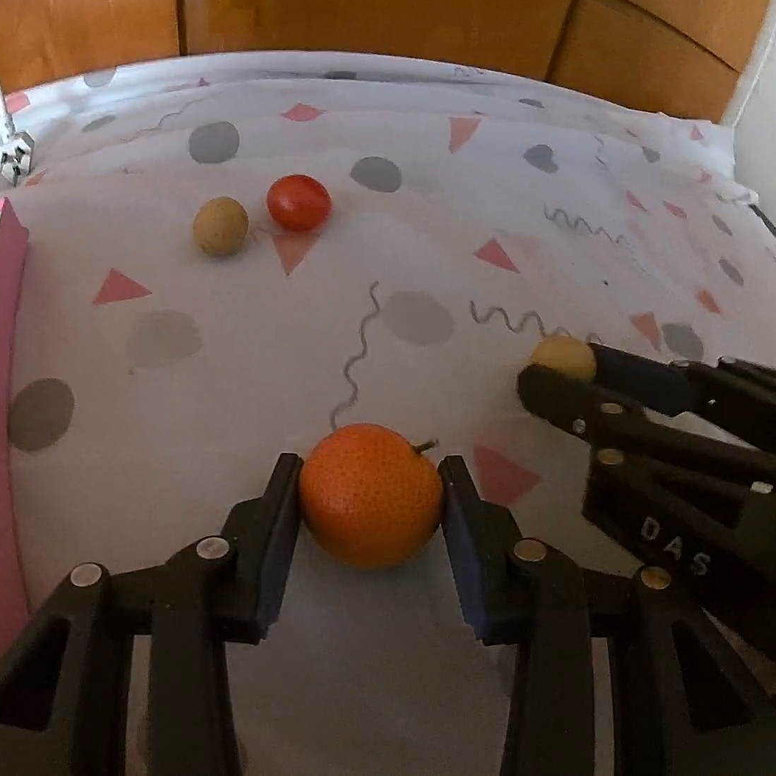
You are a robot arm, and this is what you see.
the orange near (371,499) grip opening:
0.035 m
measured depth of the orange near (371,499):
0.091 m
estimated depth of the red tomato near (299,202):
0.189 m
